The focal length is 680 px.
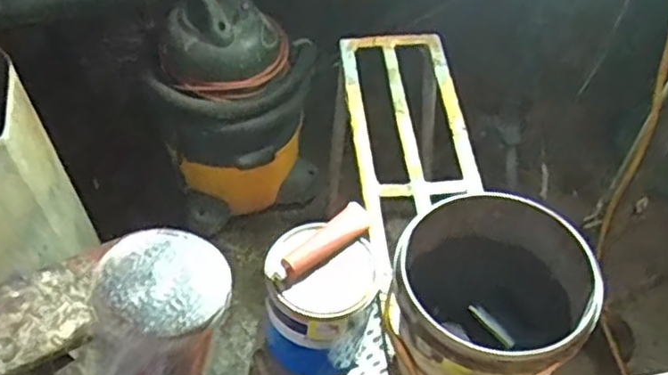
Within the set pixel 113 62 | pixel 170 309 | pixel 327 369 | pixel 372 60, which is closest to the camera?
pixel 170 309

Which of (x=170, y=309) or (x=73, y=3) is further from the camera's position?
(x=73, y=3)

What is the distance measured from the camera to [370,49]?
1.389 m

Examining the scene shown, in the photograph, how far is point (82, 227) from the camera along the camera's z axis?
157.3 cm

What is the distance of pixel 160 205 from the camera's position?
191.8 cm

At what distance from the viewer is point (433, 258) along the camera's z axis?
0.906m

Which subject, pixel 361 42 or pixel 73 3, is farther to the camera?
pixel 73 3

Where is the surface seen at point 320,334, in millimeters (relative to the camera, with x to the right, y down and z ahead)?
(-19, 209, 960)

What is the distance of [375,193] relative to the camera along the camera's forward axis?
3.866ft

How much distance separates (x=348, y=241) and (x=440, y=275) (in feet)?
0.503

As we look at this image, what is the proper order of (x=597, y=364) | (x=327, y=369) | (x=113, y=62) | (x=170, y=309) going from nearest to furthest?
(x=170, y=309), (x=327, y=369), (x=597, y=364), (x=113, y=62)

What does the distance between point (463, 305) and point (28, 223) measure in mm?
876

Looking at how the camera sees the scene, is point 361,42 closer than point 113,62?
Yes

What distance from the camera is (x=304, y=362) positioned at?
111.4 centimetres

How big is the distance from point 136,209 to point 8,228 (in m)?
0.639

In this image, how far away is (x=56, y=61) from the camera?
172.2cm

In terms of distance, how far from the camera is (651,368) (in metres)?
1.729

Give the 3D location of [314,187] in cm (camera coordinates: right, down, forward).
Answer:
(-5.2, 0.0, 182.6)

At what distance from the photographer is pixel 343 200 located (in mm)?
1812

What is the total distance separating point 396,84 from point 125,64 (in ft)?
2.416

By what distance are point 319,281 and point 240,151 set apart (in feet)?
2.754

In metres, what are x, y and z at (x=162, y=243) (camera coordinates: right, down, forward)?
(-0.108, 0.035, 0.429)

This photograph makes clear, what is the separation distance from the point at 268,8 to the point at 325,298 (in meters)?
0.838
